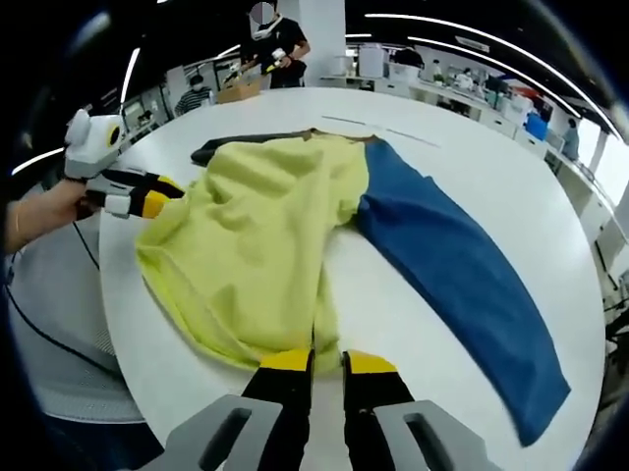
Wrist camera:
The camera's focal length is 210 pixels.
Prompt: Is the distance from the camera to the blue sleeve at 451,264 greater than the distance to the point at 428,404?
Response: yes

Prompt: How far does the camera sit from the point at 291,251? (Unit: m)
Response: ~0.160 meters

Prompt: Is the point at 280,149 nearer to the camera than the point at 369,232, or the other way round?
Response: the point at 369,232

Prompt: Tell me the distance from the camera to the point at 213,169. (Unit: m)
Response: ~0.225 meters

